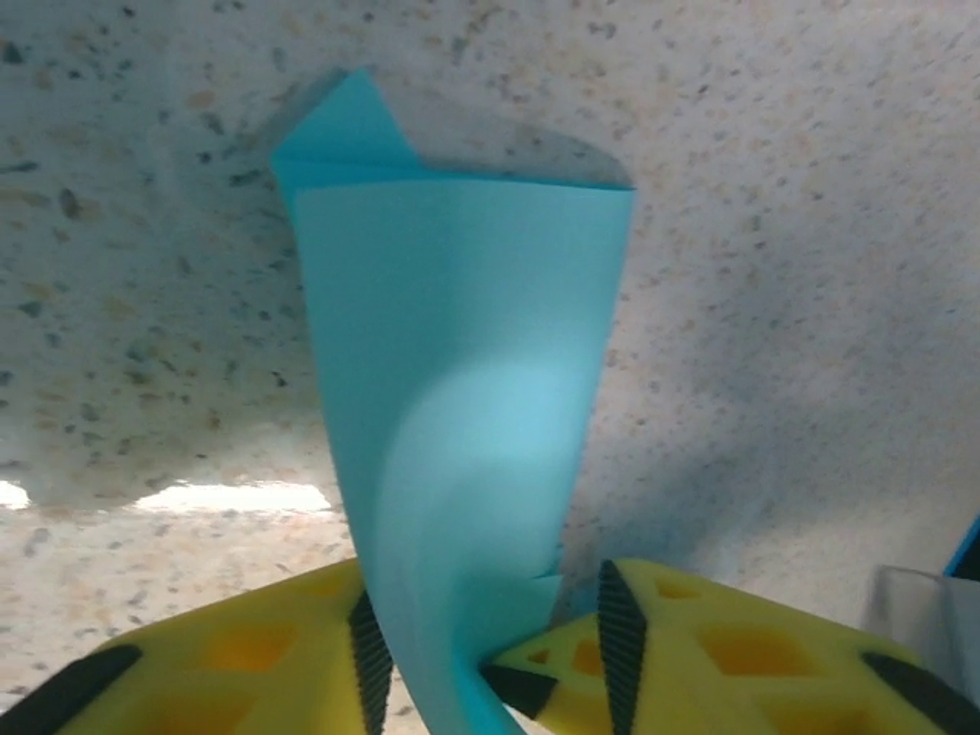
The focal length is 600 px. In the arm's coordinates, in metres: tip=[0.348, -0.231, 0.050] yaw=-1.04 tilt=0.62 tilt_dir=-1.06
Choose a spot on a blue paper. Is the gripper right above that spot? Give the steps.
Blue paper: at (461, 291)
Going straight down, the gripper lands at: (413, 491)
Gap right in the picture ≈ 0.015 m
Gap up in the picture ≈ 0.035 m
Picture right, in the arm's axes = (cos(yaw), sin(yaw)) = (cos(-1.04), sin(-1.04)) = (0.506, -0.862)
Picture up, in the arm's axes = (-sin(yaw), cos(yaw)) = (0.862, 0.506)
Move = gap right * picture right + gap up * picture up = 0.015 * (0.506, -0.862) + 0.035 * (0.862, 0.506) = (0.038, 0.005) m
Goal = tip + move = (0.348, -0.231) + (0.038, 0.005) = (0.386, -0.226) m
Length of the move = sqrt(0.038^2 + 0.005^2) = 0.038 m
Lined up (within 0.02 m)? 0.038 >= 0.02, so no
